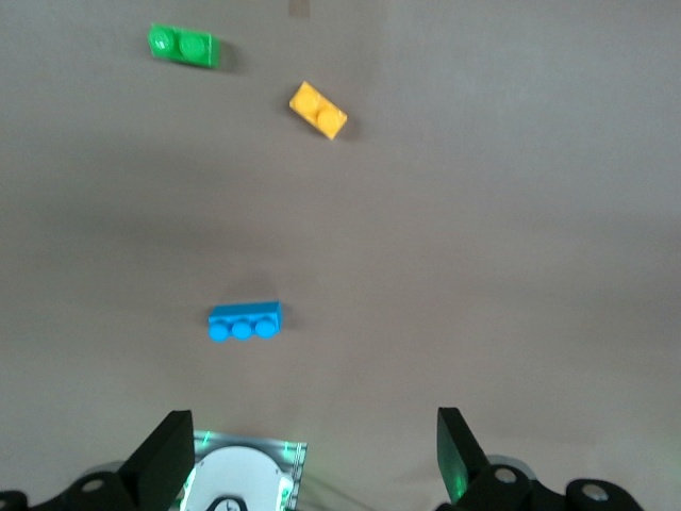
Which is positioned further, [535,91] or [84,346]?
[84,346]

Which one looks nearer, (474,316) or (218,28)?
(218,28)

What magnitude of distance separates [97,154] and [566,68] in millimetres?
594

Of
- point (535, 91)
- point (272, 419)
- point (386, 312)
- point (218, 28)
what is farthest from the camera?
point (272, 419)

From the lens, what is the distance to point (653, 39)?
491mm

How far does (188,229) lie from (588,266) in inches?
22.58

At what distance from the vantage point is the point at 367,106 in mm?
509

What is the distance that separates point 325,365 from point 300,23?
47.3 cm

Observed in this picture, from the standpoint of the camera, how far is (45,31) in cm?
46.7

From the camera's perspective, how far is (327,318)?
61.8 cm

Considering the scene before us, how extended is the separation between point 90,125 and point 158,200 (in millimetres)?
117

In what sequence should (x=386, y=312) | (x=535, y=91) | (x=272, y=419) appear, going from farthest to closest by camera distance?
1. (x=272, y=419)
2. (x=386, y=312)
3. (x=535, y=91)

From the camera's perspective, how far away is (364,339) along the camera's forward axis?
63.3 cm

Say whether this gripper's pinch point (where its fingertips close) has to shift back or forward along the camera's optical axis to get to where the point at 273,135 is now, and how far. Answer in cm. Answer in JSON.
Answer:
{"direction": "forward", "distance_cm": 35.4}

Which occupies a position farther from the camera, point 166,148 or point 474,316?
point 474,316

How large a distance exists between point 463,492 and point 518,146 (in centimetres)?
51.1

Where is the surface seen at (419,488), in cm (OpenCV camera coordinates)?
(14.1, 42.2, 75.9)

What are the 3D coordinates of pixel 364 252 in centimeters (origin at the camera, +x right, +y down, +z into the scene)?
(2.9, -1.0, 58.1)

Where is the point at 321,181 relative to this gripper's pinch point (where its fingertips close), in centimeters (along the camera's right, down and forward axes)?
(-1.8, -16.5, 37.8)

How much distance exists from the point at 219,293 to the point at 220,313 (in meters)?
0.03

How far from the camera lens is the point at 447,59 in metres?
0.49

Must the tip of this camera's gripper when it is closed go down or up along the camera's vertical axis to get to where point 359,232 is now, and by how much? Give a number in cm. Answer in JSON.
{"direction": "up", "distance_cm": 10.0}

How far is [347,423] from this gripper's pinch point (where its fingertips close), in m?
0.57

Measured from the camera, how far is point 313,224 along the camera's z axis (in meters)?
0.56

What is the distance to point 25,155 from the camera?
515 millimetres

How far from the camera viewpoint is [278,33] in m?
0.48

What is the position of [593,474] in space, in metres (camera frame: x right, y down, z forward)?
(0.464, 0.398, 0.761)
